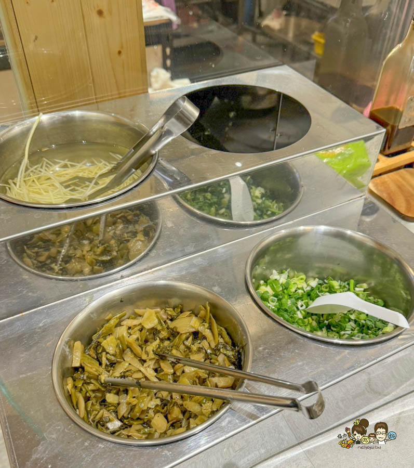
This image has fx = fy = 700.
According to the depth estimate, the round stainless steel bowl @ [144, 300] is 790mm from the camera.
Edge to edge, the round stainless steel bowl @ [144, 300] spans 206mm.
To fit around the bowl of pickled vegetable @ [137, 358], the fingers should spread 210mm.
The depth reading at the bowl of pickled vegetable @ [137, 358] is 734mm.
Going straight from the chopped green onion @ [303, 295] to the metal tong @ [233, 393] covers 219mm.
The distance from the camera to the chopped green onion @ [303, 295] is 834mm.
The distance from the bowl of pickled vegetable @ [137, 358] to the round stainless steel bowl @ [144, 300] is 78mm.
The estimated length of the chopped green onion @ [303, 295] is 169mm.
